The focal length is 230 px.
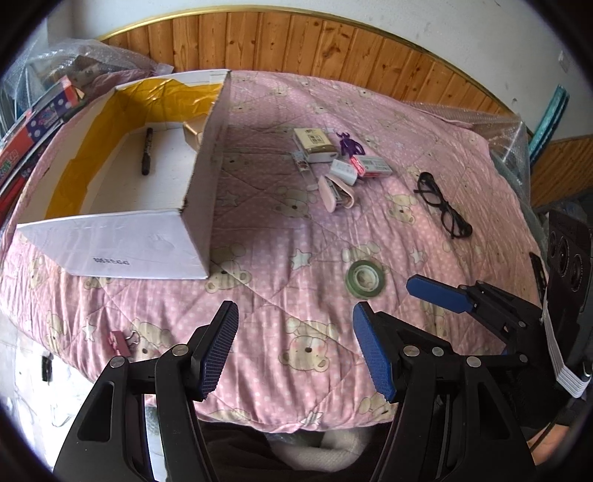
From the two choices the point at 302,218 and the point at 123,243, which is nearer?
the point at 123,243

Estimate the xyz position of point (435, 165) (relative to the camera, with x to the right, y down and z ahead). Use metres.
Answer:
(0.329, -0.187, 0.432)

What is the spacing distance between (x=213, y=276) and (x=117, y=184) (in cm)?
23.7

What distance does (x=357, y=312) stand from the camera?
112mm

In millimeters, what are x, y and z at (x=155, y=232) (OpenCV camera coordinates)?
(-105, -10, 151)

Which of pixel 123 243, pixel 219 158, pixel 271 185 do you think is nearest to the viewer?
pixel 123 243

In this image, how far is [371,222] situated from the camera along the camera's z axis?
315mm

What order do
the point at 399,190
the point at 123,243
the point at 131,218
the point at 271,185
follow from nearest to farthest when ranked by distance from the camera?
1. the point at 131,218
2. the point at 123,243
3. the point at 271,185
4. the point at 399,190

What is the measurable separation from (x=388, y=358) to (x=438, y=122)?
2.745 ft

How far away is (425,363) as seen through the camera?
0.210 feet

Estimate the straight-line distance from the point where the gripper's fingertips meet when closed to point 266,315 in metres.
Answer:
0.111

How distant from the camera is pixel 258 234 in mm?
277

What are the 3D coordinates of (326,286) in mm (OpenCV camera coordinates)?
(37, 46, 256)

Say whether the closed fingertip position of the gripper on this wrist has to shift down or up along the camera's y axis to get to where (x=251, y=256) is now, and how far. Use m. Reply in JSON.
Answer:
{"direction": "up", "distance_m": 0.023}

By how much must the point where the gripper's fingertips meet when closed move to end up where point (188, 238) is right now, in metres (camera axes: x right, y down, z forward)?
(-0.081, -0.040, 0.034)

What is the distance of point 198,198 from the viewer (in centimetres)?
18.0

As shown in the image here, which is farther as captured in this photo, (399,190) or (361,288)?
(399,190)

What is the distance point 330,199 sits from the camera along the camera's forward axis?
30.1cm

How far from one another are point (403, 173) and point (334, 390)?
1.263 feet

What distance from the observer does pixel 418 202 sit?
33.6 cm

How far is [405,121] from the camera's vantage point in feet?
1.735

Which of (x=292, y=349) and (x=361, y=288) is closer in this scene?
(x=292, y=349)

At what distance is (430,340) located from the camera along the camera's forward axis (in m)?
0.098

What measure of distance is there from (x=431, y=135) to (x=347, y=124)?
30.8 centimetres

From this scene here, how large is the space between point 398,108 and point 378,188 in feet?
1.392

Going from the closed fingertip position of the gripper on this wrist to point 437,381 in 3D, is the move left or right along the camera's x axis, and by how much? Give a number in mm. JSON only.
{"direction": "right", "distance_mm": 52}

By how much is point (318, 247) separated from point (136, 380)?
0.242m
